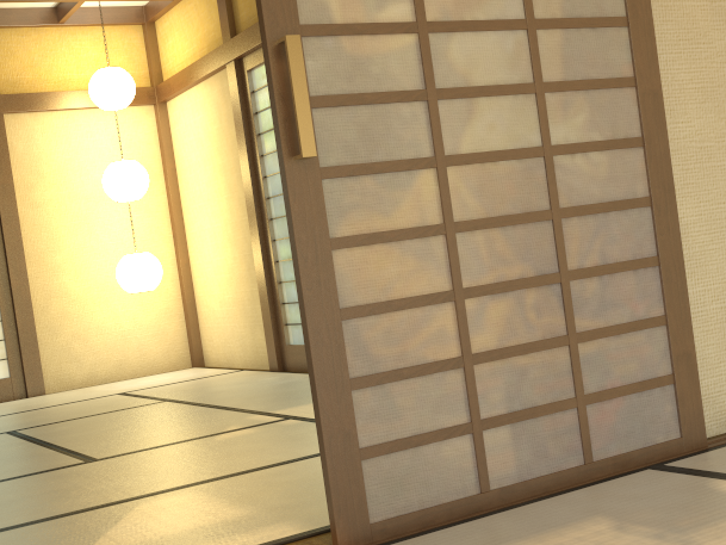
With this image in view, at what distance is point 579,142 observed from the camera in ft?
10.3

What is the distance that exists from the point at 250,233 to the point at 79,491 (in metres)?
3.89

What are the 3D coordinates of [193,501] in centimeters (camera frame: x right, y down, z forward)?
(-56, 76, 345)

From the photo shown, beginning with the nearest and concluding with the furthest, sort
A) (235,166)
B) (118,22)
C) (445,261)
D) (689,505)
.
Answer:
(689,505)
(445,261)
(235,166)
(118,22)

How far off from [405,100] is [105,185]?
5.56 meters

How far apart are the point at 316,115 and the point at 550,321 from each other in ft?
2.99

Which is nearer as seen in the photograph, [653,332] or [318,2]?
[318,2]

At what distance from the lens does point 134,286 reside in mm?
7959

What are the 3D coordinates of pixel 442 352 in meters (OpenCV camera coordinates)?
(0.21, 0.21, 2.84)

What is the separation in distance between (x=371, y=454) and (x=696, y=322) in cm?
134

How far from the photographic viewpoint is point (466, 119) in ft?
9.60

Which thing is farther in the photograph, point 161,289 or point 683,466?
point 161,289

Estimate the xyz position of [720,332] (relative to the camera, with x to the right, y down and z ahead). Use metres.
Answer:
(1.16, 0.20, 3.53)

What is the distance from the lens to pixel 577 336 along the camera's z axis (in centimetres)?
308

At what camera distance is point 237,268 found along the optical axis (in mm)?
7990

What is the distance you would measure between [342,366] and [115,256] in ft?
20.4

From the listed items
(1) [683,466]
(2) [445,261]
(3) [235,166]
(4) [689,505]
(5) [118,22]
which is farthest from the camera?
(5) [118,22]

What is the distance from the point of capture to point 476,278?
9.55ft

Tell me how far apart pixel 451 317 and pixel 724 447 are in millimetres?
1023

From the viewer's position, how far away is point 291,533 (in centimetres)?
287

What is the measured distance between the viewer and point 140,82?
28.7ft

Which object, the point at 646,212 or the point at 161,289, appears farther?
the point at 161,289

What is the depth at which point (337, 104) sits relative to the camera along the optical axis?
2712 mm
